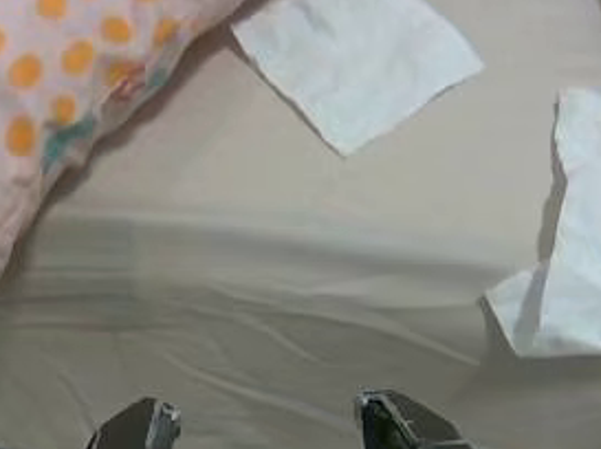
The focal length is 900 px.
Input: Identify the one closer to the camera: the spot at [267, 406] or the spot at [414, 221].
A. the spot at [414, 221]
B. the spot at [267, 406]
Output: A. the spot at [414, 221]
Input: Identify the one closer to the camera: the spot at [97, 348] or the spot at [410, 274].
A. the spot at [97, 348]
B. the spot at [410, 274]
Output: B. the spot at [410, 274]
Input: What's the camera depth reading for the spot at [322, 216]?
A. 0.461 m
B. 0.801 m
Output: A. 0.461 m
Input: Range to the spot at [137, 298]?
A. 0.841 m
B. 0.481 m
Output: B. 0.481 m
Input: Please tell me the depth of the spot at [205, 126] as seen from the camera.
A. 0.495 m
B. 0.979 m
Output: A. 0.495 m
